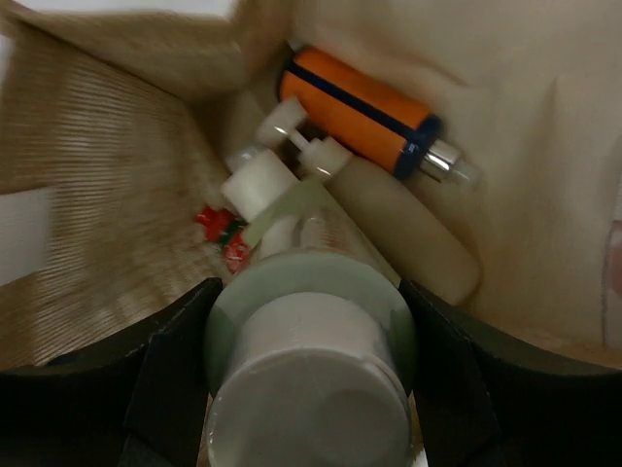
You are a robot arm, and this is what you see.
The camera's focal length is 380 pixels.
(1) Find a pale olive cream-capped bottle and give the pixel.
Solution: column 309, row 361
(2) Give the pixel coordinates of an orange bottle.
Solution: column 355, row 111
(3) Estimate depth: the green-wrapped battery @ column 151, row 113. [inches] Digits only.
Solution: Not in the image.
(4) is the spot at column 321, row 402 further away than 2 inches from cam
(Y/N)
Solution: Y.
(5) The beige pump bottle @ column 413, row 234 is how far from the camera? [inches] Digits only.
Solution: 10.9
